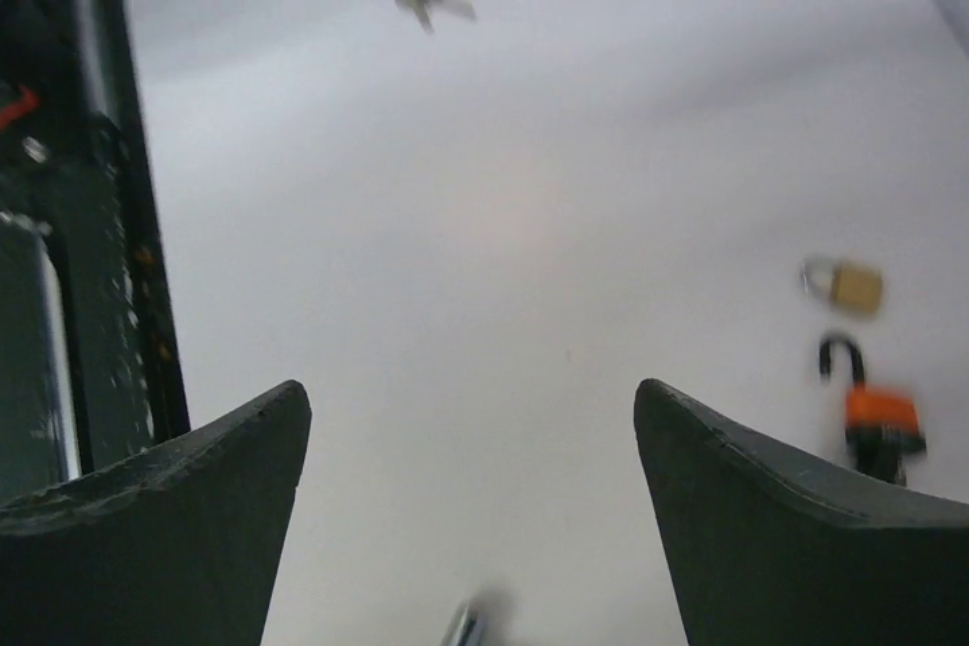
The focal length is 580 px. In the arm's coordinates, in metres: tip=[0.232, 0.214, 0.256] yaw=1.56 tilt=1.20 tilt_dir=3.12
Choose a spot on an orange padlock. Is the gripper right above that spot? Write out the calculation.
Orange padlock: at (880, 420)
Where the gripper would land: (457, 468)
Offset right in the image: about 0.286 m
Offset up in the image: about 0.029 m
Image right, in the arm's axes = (cos(yaw), sin(yaw)) = (cos(1.56), sin(1.56)) = (0.011, 1.000)
Image up, in the arm's axes = (-sin(yaw), cos(yaw)) = (-1.000, 0.011)
Move = offset right * image right + offset up * image up = 0.286 * (0.011, 1.000) + 0.029 * (-1.000, 0.011) = (-0.026, 0.286) m
Target = tip + move = (0.232, 0.214) + (-0.026, 0.286) = (0.206, 0.500) m
Distance to move = sqrt((-0.026)^2 + 0.286^2) = 0.287 m
Lined up (within 0.02 m)? 0.287 >= 0.02, so no
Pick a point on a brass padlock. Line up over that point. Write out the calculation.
Brass padlock: at (841, 281)
Where the gripper would land: (457, 468)
Offset right in the image: about 0.287 m
Offset up in the image: about 0.134 m
Image right, in the arm's axes = (cos(yaw), sin(yaw)) = (cos(1.56), sin(1.56)) = (0.011, 1.000)
Image up, in the arm's axes = (-sin(yaw), cos(yaw)) = (-1.000, 0.011)
Move = offset right * image right + offset up * image up = 0.287 * (0.011, 1.000) + 0.134 * (-1.000, 0.011) = (-0.131, 0.288) m
Target = tip + move = (0.232, 0.214) + (-0.131, 0.288) = (0.101, 0.502) m
Distance to move = sqrt((-0.131)^2 + 0.288^2) = 0.316 m
Already lined up (within 0.02 m)? 0.316 >= 0.02, so no
